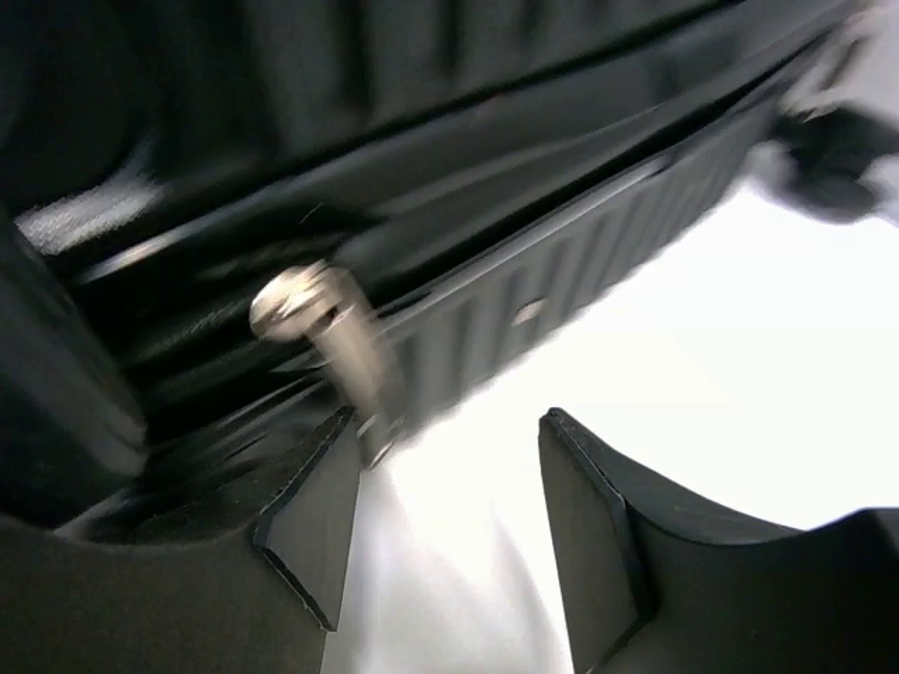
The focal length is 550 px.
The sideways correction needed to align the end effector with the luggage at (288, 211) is 1.0 in to the left.
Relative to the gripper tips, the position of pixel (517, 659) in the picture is lower.
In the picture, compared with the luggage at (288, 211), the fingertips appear lower.
